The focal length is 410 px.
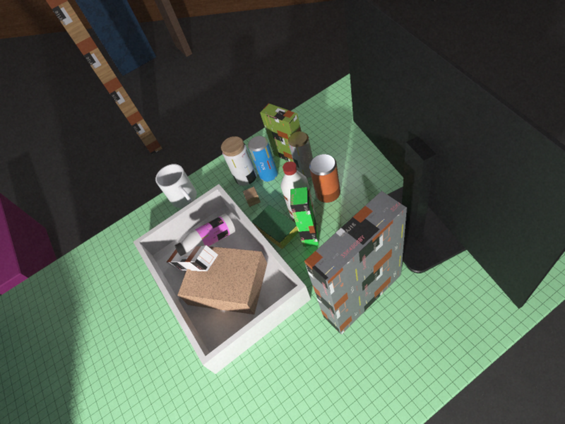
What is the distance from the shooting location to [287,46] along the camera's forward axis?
103.53 inches

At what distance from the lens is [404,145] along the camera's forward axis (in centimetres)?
83.6

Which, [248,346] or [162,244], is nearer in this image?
[248,346]

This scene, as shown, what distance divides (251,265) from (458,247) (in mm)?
468

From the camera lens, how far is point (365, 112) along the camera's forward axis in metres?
0.943

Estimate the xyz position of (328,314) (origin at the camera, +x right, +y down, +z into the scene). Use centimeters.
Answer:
(9.3, 21.0, 82.9)

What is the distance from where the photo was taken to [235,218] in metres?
1.087

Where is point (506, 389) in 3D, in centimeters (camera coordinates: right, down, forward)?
(73.0, 57.8, 132.8)

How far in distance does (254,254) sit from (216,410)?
33.4cm

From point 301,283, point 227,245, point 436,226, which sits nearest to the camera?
point 301,283

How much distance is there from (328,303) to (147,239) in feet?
1.690

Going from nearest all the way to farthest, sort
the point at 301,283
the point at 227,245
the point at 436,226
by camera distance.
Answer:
the point at 301,283, the point at 436,226, the point at 227,245

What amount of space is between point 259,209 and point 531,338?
106.2cm

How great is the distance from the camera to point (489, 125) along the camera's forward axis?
55.9 cm

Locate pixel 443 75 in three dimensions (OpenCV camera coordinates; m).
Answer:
(0.239, -0.203, 0.605)

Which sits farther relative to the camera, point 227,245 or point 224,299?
point 227,245

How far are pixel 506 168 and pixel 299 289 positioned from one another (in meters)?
0.460

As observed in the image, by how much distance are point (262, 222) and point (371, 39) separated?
0.486 meters

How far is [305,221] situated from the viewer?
2.973 feet

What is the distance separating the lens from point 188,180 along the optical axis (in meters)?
1.116

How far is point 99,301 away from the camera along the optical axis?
1031mm

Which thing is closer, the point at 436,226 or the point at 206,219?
the point at 436,226

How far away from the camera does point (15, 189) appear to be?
2.373 m
